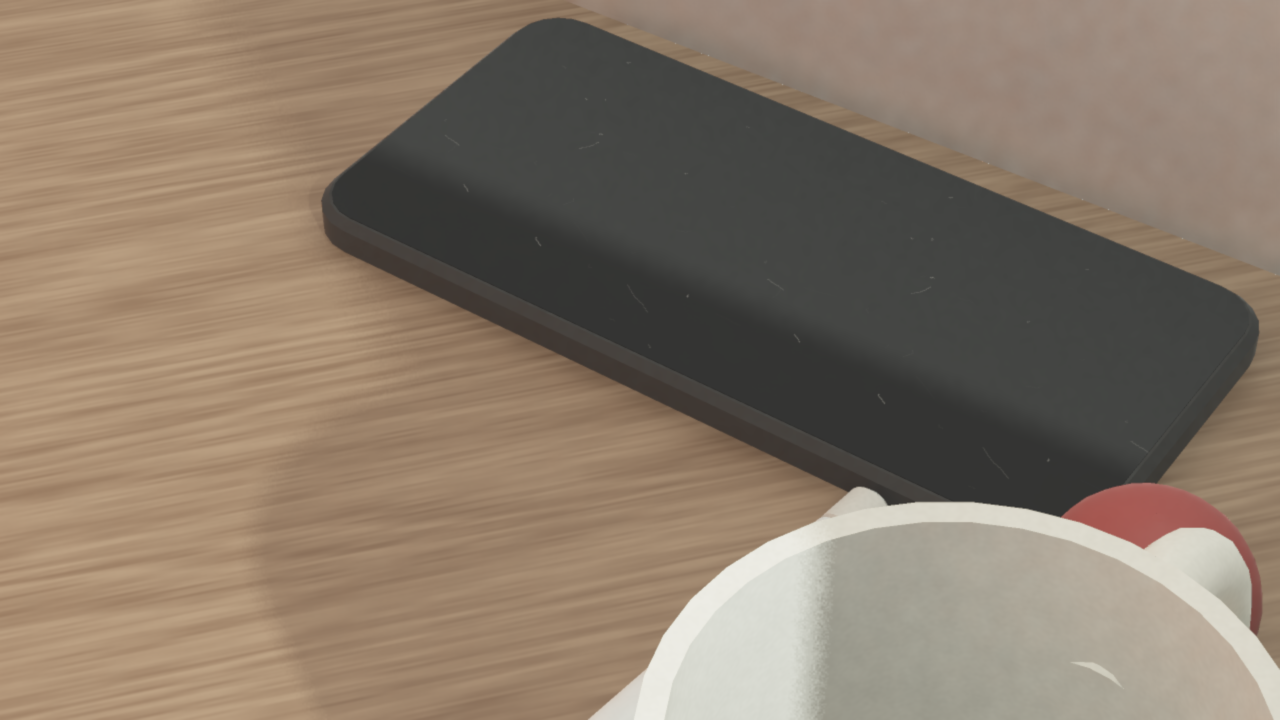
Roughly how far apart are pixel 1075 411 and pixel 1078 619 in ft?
0.517

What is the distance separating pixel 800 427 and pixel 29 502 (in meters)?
0.126

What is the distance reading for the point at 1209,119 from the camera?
493 mm

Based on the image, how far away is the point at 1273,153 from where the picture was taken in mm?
489

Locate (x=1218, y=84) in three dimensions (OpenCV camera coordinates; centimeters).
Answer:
(9.9, -4.7, 48.7)

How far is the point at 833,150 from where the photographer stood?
1.696 ft

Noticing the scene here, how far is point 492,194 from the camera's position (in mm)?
507

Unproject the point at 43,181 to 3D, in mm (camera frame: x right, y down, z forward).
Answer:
(-110, -33, 523)

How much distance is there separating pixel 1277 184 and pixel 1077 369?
0.173ft

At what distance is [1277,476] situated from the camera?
1.532ft

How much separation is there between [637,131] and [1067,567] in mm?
228

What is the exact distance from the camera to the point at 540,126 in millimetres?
522

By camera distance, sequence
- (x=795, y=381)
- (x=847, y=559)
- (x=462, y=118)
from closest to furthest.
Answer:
1. (x=847, y=559)
2. (x=795, y=381)
3. (x=462, y=118)

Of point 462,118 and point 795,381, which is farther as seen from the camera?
point 462,118

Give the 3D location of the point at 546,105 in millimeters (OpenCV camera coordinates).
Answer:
(-17, -47, 527)

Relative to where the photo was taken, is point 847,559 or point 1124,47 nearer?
point 847,559

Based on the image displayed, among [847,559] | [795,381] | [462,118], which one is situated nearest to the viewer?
[847,559]

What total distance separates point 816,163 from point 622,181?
35mm

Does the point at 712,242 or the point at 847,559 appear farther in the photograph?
the point at 712,242

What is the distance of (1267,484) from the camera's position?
466 mm

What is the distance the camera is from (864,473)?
45.7 centimetres

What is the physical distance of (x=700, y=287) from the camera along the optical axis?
48.9cm

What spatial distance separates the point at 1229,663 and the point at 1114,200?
0.753ft
